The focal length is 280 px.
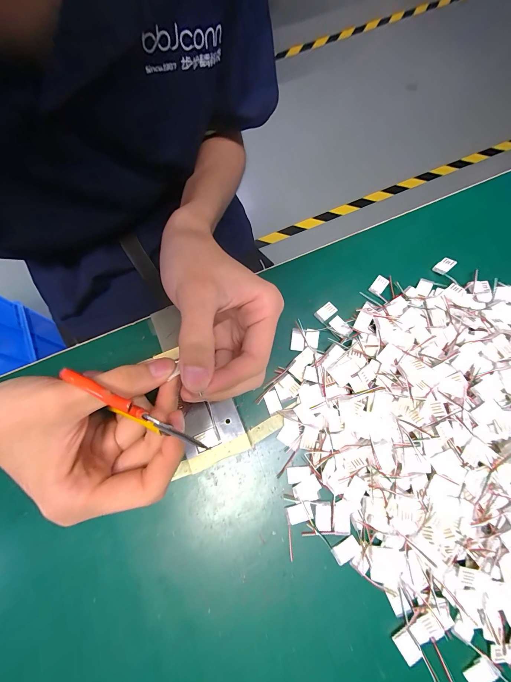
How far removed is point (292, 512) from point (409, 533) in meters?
0.084

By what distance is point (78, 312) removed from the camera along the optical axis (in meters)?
0.389

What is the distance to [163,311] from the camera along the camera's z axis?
0.860 feet

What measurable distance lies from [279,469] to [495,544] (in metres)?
0.154

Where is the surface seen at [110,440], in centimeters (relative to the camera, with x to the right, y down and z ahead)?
(-9.5, 6.5, 18.5)

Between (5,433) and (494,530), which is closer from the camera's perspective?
(5,433)

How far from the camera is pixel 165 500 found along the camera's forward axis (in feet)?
0.735

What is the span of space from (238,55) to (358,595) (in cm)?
46.2

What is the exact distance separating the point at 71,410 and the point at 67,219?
8.90 inches

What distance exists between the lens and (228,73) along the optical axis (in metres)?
0.268

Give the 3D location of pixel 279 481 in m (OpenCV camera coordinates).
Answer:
(0.019, 0.111, 0.223)

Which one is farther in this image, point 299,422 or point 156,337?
point 156,337

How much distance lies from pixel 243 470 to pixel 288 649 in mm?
118

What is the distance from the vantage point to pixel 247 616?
200mm

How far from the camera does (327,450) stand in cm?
22.2

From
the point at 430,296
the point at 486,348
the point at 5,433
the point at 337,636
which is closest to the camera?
the point at 5,433

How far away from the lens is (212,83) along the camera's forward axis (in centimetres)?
26.2

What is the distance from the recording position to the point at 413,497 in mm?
203

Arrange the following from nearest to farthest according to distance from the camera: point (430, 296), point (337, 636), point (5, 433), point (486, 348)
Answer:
point (5, 433) < point (337, 636) < point (486, 348) < point (430, 296)

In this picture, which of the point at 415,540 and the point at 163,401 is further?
the point at 415,540

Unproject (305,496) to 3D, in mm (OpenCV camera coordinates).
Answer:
(38, 119, 217)

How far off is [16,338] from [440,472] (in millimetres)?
977

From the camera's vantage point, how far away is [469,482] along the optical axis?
20.0cm
